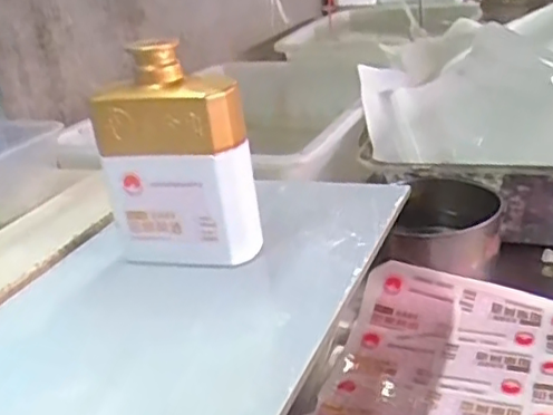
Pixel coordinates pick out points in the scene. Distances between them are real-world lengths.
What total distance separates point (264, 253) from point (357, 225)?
0.080 metres

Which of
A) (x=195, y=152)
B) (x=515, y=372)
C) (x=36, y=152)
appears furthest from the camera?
(x=36, y=152)

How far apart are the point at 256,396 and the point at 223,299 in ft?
0.307

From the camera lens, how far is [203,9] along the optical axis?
4.279 feet

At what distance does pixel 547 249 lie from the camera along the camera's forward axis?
2.311 ft

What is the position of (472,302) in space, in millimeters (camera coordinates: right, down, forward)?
(180, 88, 624)

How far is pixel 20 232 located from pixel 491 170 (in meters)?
0.451

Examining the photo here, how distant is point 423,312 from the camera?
0.624 metres

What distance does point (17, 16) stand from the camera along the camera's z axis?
0.827 m

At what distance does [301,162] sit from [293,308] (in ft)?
0.706

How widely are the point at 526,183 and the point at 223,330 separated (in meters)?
0.338

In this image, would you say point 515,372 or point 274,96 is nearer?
point 515,372

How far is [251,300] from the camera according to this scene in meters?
0.541

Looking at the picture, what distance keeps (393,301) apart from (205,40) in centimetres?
86.6

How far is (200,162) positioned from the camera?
48.9cm

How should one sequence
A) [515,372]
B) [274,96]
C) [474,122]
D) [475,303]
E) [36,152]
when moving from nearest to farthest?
[515,372] → [475,303] → [36,152] → [474,122] → [274,96]

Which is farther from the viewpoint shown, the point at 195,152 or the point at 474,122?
the point at 474,122

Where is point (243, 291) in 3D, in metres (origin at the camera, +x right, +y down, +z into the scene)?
(-0.026, 0.066, 0.538)

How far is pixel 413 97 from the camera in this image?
0.907m

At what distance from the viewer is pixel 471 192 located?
0.696 m

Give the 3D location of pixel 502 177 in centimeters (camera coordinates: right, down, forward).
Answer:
(22.7, -3.0, 68.3)

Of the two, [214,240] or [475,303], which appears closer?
[214,240]

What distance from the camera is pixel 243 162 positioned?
1.658 ft
